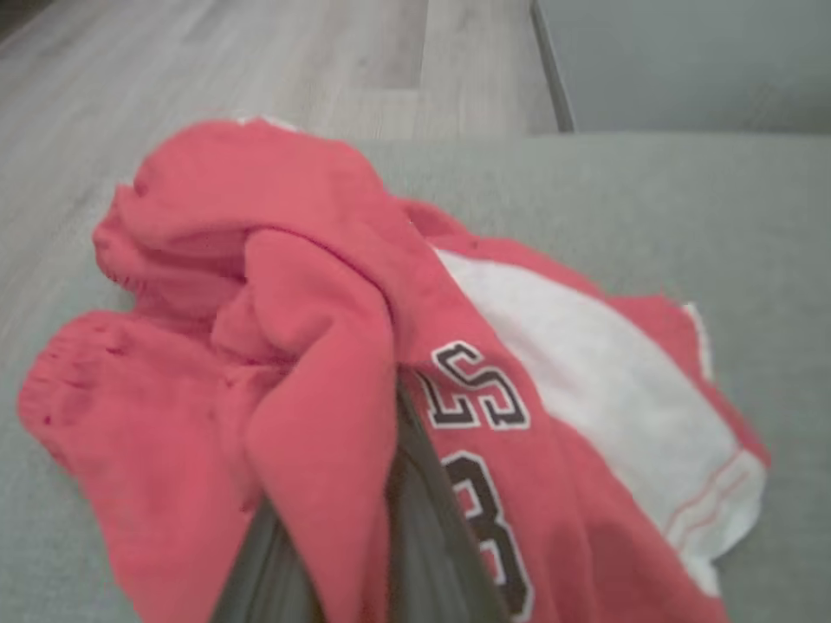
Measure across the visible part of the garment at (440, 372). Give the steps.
Real size ≈ 21.6 cm
Opposite edges: (29, 372), (708, 372)
Apparent size = 708 - 29 = 679 px
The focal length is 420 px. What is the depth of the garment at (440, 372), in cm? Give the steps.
Depth = focal length · real size / apparent size = 420 · 21.6 / 679 = 13.4 cm
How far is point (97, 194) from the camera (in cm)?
86.6
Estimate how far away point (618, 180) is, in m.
0.20
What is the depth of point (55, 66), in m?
1.25
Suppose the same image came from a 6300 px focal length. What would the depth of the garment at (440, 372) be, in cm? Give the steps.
Depth = focal length · real size / apparent size = 6300 · 21.6 / 679 = 200.4 cm
